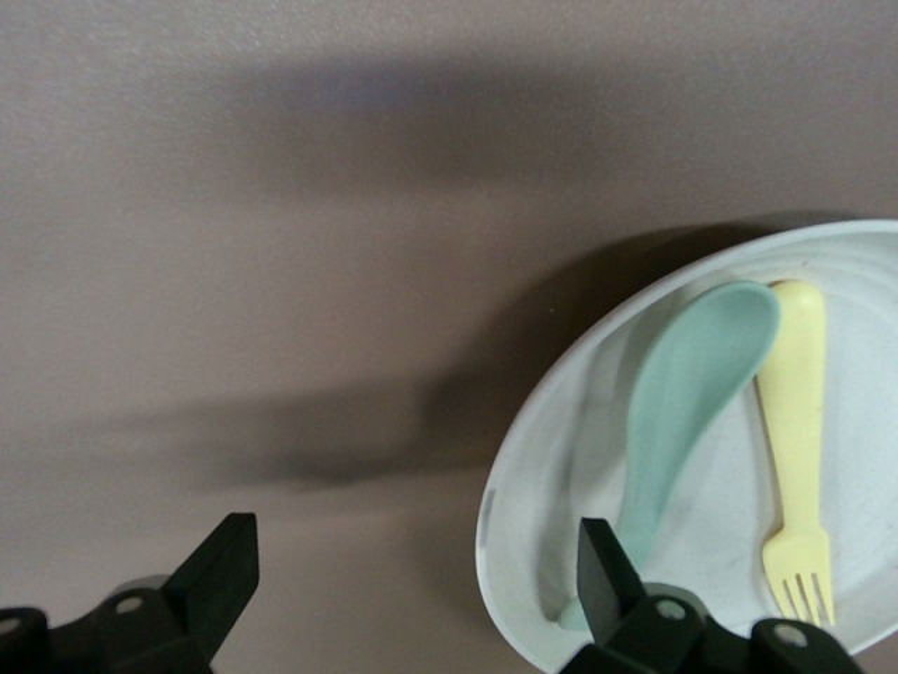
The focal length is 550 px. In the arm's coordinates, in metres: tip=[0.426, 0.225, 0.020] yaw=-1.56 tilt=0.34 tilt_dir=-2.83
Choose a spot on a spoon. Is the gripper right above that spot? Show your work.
Spoon: pixel (712, 347)
Where the gripper would land: (415, 489)
Offset right in the image ≈ 0.089 m
Offset up in the image ≈ 0.056 m
Image right, in the arm's axes = (cos(yaw), sin(yaw)) = (cos(-1.56), sin(-1.56)) = (0.011, -1.000)
Image up, in the arm's axes = (-sin(yaw), cos(yaw)) = (1.000, 0.011)
Move = offset right × image right + offset up × image up = 0.089 × (0.011, -1.000) + 0.056 × (1.000, 0.011) = (0.057, -0.088) m
Target = tip + move = (0.426, 0.225) + (0.057, -0.088) = (0.483, 0.137) m
Length of the move = √(0.057² + (-0.088)²) = 0.105 m
Lined up (within 0.02 m)? 0.105 ≥ 0.02, so no
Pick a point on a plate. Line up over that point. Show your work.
Plate: pixel (559, 466)
Where the gripper would land: (415, 489)
Offset right in the image ≈ 0.051 m
Offset up in the image ≈ 0.005 m
Image right, in the arm's axes = (cos(yaw), sin(yaw)) = (cos(-1.56), sin(-1.56)) = (0.011, -1.000)
Image up, in the arm's axes = (-sin(yaw), cos(yaw)) = (1.000, 0.011)
Move = offset right × image right + offset up × image up = 0.051 × (0.011, -1.000) + 0.005 × (1.000, 0.011) = (0.006, -0.051) m
Target = tip + move = (0.426, 0.225) + (0.006, -0.051) = (0.432, 0.174) m
Length of the move = √(0.006² + (-0.051)²) = 0.051 m
Lined up to begin with (within 0.02 m)? 0.051 ≥ 0.02, so no
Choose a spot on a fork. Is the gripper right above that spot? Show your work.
Fork: pixel (790, 378)
Where the gripper would land: (415, 489)
Offset right in the image ≈ 0.124 m
Offset up in the image ≈ 0.039 m
Image right, in the arm's axes = (cos(yaw), sin(yaw)) = (cos(-1.56), sin(-1.56)) = (0.011, -1.000)
Image up, in the arm's axes = (-sin(yaw), cos(yaw)) = (1.000, 0.011)
Move = offset right × image right + offset up × image up = 0.124 × (0.011, -1.000) + 0.039 × (1.000, 0.011) = (0.040, -0.124) m
Target = tip + move = (0.426, 0.225) + (0.040, -0.124) = (0.466, 0.101) m
Length of the move = √(0.040² + (-0.124)²) = 0.130 m
Lined up (within 0.02 m)? 0.130 ≥ 0.02, so no
